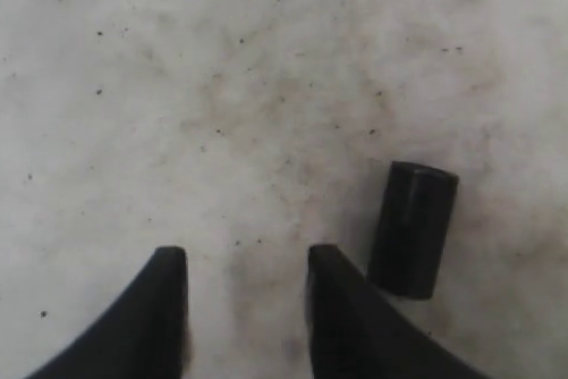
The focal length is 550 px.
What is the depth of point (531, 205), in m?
0.154
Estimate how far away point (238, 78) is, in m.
0.164
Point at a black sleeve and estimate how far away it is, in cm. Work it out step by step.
Pixel: (414, 228)
Endpoints: (396, 295), (427, 165)
Span in the image = √((427 − 396)² + (295 − 165)²) = 134 px
Actual span ≈ 3.5 cm
Distance from the camera = focal length × actual span ÷ span in the image = 550 × 3.5 ÷ 134 = 14.4 cm
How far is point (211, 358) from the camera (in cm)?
16.8
